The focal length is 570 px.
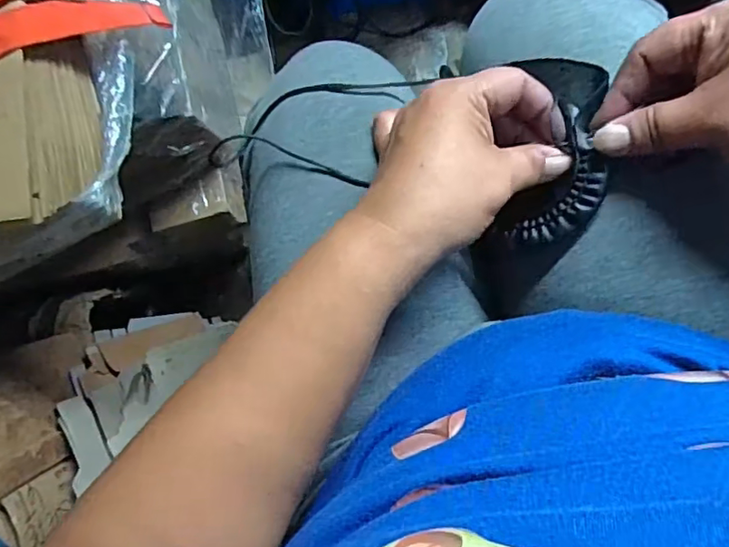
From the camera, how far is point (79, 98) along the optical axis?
0.365 metres

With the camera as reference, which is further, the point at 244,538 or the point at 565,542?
the point at 244,538

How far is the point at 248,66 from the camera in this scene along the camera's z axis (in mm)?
539

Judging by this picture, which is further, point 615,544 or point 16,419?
point 16,419

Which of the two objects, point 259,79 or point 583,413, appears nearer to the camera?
point 583,413

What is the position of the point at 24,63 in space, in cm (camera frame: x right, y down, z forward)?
(-20.0, -12.3, 34.0)

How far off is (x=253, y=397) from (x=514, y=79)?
0.633 ft

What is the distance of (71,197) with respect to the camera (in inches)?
13.81

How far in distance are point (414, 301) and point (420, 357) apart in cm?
3.2

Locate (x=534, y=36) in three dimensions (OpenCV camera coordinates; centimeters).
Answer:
(9.5, -13.1, 31.5)

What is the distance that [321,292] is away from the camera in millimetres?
246

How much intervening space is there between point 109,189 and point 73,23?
10.1 cm

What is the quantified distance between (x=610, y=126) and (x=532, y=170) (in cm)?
4.3

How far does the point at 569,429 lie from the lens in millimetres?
198

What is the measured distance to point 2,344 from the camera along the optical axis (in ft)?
1.731

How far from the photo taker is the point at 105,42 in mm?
385

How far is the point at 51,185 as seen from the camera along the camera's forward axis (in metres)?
0.343

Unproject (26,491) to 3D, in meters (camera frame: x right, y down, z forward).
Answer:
(-0.278, 0.180, 0.472)

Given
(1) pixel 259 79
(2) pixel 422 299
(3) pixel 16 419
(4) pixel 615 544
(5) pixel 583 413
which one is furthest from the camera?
(1) pixel 259 79

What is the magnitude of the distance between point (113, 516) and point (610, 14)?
1.137ft

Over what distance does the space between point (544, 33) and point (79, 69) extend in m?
0.288

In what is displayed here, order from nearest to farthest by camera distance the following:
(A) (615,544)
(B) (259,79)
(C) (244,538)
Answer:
(A) (615,544) → (C) (244,538) → (B) (259,79)

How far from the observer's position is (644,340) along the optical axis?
258mm
